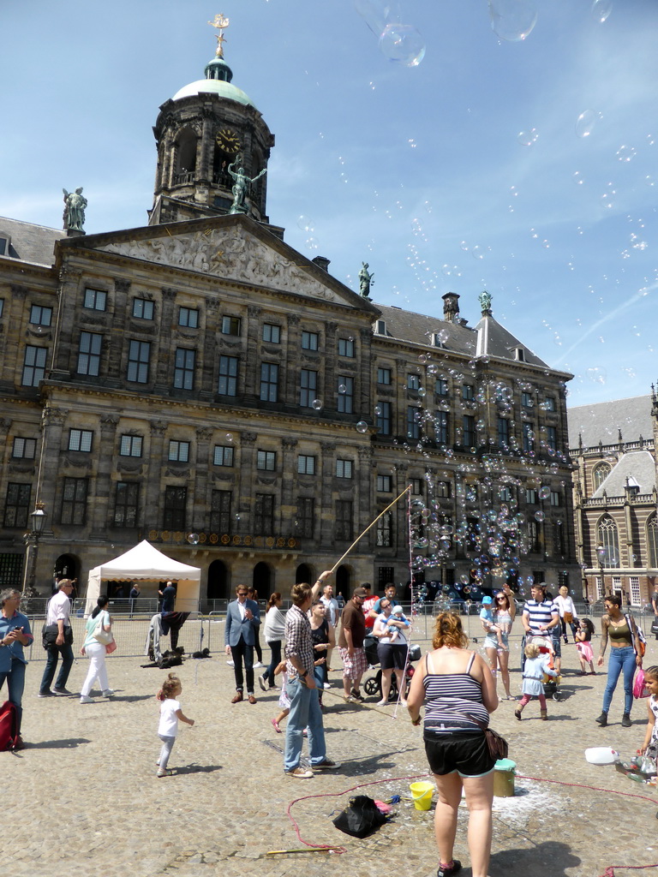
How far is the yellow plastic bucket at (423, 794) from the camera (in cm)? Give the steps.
Edge pixels: (422, 781), (422, 810)
Actual size ~ 30.3 cm
Size in pixels = 810 - 781 = 29 px
Focal length ~ 630 px
Distance = focal length * actual size / size in pixels = 630 * 30.3 / 29 = 658.2 cm
